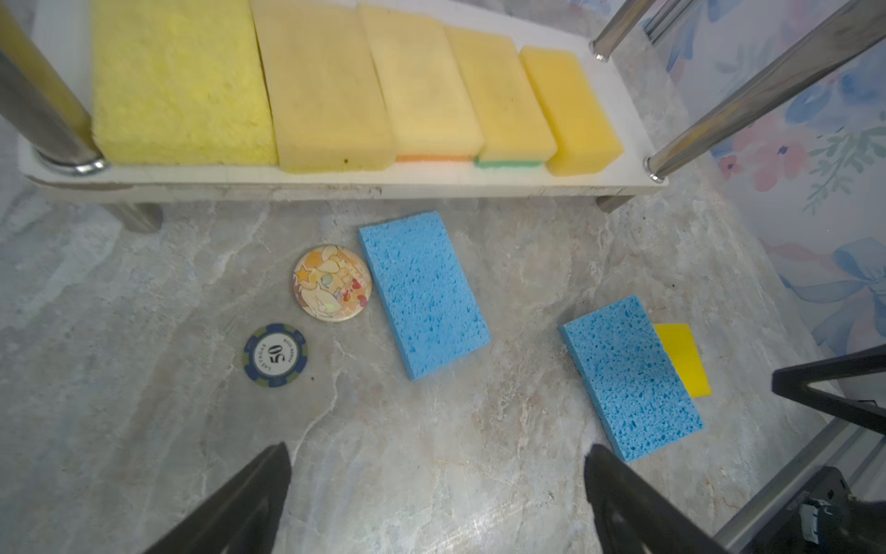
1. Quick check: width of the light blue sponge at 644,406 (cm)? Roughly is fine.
about 8 cm
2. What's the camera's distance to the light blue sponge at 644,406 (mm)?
about 277 mm
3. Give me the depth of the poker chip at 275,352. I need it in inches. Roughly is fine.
about 8 in
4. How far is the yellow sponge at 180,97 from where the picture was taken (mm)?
about 162 mm
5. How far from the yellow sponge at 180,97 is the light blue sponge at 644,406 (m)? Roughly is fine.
about 0.39 m
